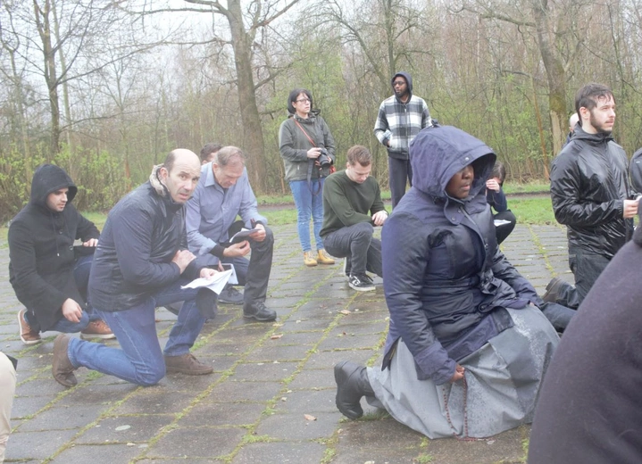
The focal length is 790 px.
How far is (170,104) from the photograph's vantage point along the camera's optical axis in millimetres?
28312

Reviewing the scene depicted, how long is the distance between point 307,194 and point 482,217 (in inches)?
205

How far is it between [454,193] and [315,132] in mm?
5651

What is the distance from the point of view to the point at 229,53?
2217 cm

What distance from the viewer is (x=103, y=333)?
6559 millimetres

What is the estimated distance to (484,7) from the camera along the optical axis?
1914 centimetres

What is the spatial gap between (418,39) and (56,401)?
16835 millimetres

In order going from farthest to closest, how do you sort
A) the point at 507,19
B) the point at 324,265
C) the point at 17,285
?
the point at 507,19 > the point at 324,265 > the point at 17,285

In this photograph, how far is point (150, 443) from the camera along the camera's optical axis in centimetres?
418

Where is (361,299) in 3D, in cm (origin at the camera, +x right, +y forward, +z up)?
(37, 725, -62)

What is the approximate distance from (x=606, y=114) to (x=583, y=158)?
309mm

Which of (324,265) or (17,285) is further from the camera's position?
(324,265)

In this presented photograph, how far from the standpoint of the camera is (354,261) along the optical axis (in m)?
7.56

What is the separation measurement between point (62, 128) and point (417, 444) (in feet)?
61.2

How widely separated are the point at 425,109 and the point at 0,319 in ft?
17.4

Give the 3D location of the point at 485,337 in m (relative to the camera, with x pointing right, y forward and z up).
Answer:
(0.80, 3.85, -0.51)

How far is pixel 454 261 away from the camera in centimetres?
381

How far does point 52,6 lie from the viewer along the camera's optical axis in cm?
2017

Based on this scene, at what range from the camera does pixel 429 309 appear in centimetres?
388

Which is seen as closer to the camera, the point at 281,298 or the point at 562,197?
the point at 562,197

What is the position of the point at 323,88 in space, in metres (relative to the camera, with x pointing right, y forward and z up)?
(0.07, 21.17, 3.83)

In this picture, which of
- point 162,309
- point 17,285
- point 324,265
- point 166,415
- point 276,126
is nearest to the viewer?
point 166,415

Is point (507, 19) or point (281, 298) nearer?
point (281, 298)
